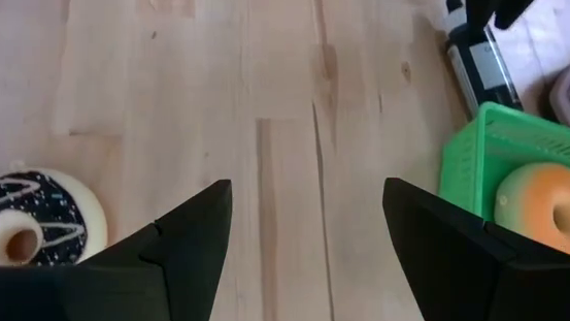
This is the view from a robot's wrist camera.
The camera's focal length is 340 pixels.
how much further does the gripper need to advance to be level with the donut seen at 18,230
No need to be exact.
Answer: 0.05m.
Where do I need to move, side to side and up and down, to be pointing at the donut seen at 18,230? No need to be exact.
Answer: Left 0.15m, down 0.05m.
